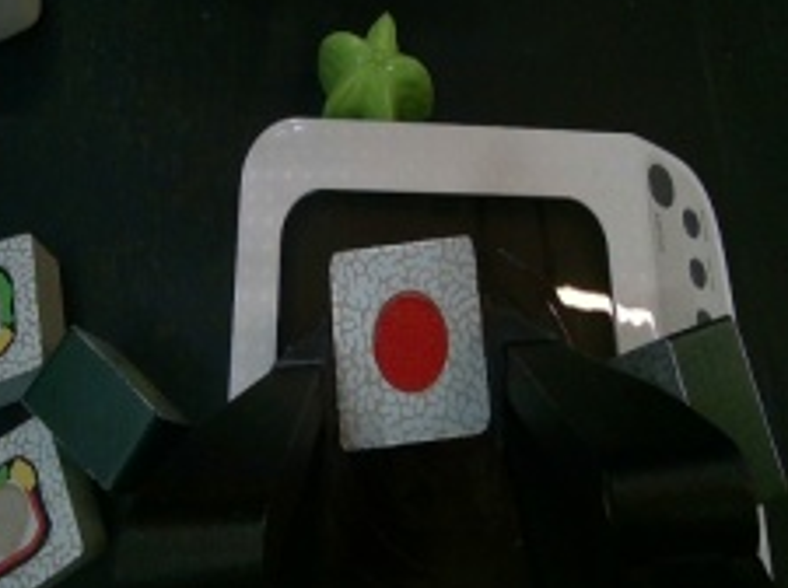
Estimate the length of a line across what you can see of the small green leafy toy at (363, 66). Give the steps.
True size ~ 4.0 cm
Opposite edges: (320, 66), (422, 66)
Size in pixels = 422 - 320 = 102 px
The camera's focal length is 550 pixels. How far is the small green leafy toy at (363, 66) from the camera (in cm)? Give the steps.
Distance from the camera = focal length * true size / size in pixels = 550 * 4.0 / 102 = 21.6 cm
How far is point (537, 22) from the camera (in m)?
0.25
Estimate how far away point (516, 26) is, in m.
0.25
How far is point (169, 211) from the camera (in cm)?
21.7
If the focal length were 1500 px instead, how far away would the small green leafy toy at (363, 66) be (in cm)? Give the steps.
Distance from the camera = focal length * true size / size in pixels = 1500 * 4.0 / 102 = 58.8 cm
